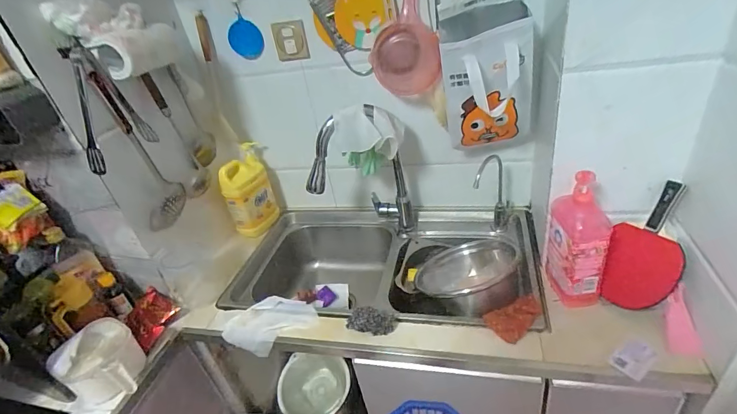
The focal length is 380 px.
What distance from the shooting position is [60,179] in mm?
847

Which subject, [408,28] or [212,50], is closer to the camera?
[408,28]

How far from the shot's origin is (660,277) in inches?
28.27

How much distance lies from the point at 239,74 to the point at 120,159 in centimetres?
40.9

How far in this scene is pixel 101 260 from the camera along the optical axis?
0.966m

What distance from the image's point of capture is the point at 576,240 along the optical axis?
27.50 inches

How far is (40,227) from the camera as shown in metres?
0.846

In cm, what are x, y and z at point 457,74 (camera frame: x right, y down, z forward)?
(18.6, -27.6, 79.7)

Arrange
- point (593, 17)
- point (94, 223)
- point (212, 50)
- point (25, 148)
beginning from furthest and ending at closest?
point (212, 50) > point (94, 223) > point (25, 148) > point (593, 17)

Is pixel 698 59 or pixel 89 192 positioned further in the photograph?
pixel 89 192

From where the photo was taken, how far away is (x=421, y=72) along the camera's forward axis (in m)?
0.877

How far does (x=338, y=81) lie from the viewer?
100.5 cm

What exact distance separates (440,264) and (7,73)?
38.82 inches

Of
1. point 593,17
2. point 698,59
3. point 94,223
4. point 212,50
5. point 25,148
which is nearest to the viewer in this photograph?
point 698,59

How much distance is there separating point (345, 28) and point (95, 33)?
20.23 inches

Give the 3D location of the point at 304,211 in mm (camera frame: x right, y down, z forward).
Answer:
(-214, 14, 1277)

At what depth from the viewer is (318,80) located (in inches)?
40.17

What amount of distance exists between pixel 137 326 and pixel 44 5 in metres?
0.683

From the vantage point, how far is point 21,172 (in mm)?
861

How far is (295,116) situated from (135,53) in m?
0.439

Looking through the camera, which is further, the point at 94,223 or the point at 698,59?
the point at 94,223

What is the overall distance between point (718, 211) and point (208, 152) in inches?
45.90

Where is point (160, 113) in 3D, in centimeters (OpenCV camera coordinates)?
(-50.9, -22.9, 93.7)
